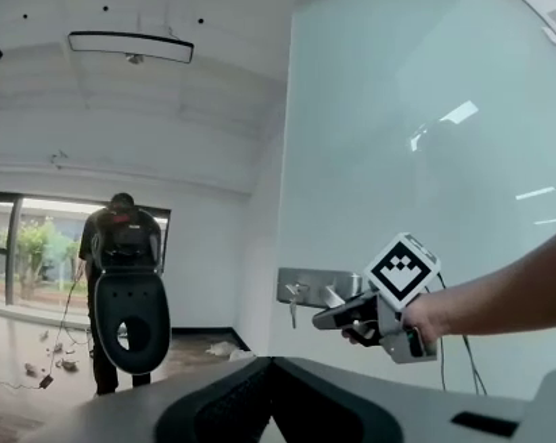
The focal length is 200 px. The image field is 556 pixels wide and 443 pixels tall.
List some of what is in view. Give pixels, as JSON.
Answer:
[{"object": "door plate", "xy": [309, 285]}]

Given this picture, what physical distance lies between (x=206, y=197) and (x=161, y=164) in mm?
775

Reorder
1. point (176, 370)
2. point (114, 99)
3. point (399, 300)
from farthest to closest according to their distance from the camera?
1. point (114, 99)
2. point (176, 370)
3. point (399, 300)

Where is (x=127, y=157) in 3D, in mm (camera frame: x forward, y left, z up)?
(2345, 1978, 929)

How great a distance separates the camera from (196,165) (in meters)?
2.763

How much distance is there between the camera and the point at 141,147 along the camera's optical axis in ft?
8.016

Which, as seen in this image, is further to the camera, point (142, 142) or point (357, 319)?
point (142, 142)

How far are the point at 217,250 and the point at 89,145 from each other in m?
2.339

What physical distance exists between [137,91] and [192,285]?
281.9 cm

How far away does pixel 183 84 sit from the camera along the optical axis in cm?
229.4

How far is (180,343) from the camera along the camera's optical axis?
2.039 metres

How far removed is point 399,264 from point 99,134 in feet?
11.421

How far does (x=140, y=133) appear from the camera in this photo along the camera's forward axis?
245.5 cm

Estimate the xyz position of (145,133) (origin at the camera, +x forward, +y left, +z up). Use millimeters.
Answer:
(2492, 1813, 1300)

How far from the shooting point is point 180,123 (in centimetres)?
273.6

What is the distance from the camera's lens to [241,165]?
3065 millimetres

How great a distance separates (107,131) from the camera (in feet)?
7.371

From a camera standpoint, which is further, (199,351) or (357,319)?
(199,351)
